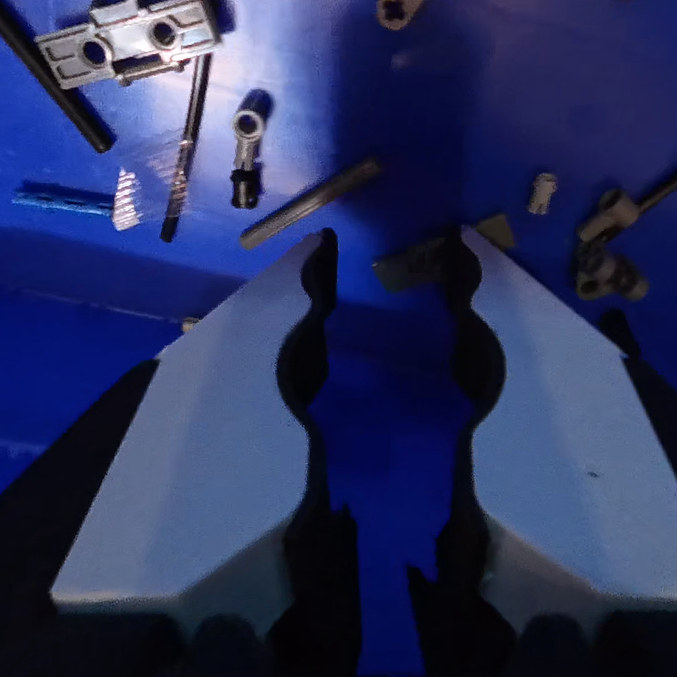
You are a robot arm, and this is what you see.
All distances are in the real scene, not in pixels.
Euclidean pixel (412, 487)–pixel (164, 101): 116 millimeters
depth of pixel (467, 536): 73 millimeters
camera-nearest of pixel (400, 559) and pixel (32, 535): pixel (32, 535)
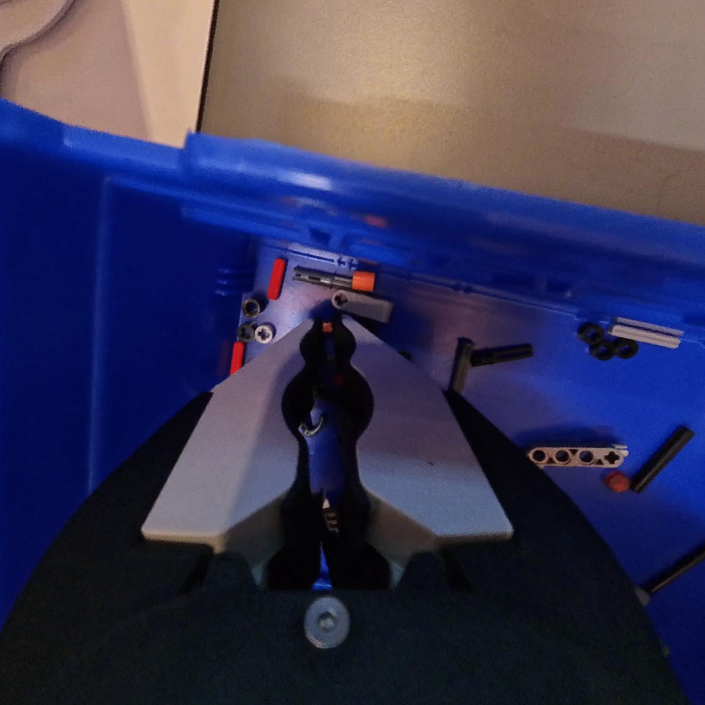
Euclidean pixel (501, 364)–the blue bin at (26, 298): 149 millimeters
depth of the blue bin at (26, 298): 63 millimeters
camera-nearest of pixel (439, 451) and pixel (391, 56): pixel (439, 451)
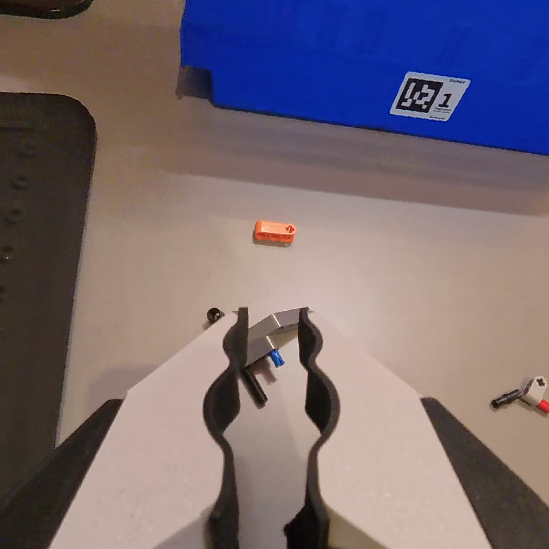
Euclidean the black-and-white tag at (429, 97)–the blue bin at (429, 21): 50 millimeters
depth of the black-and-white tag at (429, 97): 301 millimeters
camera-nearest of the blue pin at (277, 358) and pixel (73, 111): the blue pin at (277, 358)
